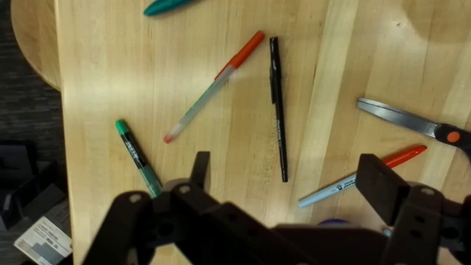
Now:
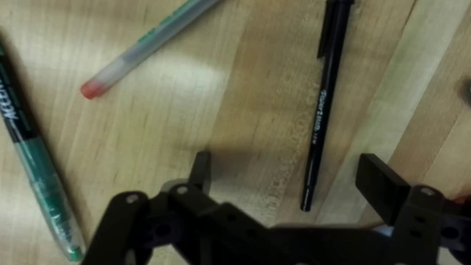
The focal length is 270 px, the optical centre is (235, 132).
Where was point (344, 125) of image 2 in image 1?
[296, 134]
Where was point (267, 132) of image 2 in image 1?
[255, 144]
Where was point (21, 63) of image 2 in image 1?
[136, 132]
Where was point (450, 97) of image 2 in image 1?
[351, 109]
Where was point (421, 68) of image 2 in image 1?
[329, 98]
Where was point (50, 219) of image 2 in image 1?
hidden
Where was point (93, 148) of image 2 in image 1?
[172, 166]
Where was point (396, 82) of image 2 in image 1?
[318, 107]
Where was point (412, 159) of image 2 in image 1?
[339, 145]
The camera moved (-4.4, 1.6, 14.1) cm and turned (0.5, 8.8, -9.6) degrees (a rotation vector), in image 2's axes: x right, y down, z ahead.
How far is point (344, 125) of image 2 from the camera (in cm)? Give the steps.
Same point in image 1: (296, 134)
Lens distortion: small
With the camera's turn undone = (296, 134) rotated by (-0.5, -8.8, 9.6) degrees = (252, 143)
Disparity in x = 252 - 344 = -92 px
Pixels from centre = 252 - 235 = 17 px
Depth = (focal length · move right - pixels from centre · move ahead) / disparity = (270 · (-4.4) - 17 · 14.1) / (-92) = (-1188 - 239.7) / (-92) = -1427.7 / (-92) = 15.5 cm
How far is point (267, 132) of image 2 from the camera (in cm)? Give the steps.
Same point in image 1: (255, 144)
Lens distortion: small
With the camera's turn undone = (255, 144) rotated by (-0.5, -8.8, 9.6) degrees = (211, 146)
Disparity in x = 211 - 267 = -56 px
Pixels from centre = 211 - 235 = -24 px
Depth = (focal length · move right - pixels from centre · move ahead) / disparity = (270 · (-4.4) - (-24) · 14.1) / (-56) = (-1188 - (-338.4)) / (-56) = -849.6 / (-56) = 15.2 cm
